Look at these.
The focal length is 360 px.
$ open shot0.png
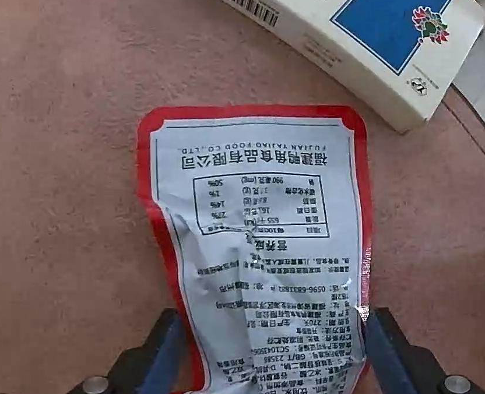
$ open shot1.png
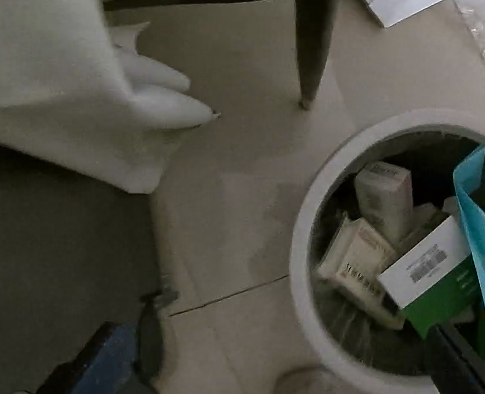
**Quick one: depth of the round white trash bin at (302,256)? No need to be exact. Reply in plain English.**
The round white trash bin at (302,256) appears at a camera distance of 27 centimeters.

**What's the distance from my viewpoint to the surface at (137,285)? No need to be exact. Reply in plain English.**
The estimated depth of the surface at (137,285) from the camera is 49 centimeters.

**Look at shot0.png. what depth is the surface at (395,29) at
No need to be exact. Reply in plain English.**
The image puts the surface at (395,29) at a depth of 12 centimeters.

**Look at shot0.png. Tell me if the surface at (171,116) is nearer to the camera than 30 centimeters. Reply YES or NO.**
YES.

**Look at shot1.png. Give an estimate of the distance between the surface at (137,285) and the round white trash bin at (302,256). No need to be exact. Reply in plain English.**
The segment joining the surface at (137,285) and the round white trash bin at (302,256) has a length of 31 centimeters.

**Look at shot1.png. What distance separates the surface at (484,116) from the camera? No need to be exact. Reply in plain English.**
The depth of the surface at (484,116) is 48 centimeters.

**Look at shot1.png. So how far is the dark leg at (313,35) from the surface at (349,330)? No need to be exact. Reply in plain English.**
The real-world distance between the dark leg at (313,35) and the surface at (349,330) is approximately 27 centimeters.

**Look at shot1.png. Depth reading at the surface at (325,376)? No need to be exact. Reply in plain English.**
The distance from the camera to the surface at (325,376) is 50 centimeters.

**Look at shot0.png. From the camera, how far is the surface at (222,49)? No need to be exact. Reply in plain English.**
The depth at the surface at (222,49) is 13 centimeters.

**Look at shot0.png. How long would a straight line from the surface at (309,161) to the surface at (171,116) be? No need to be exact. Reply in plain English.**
The distance separating the surface at (309,161) and the surface at (171,116) is roughly 5 centimeters.

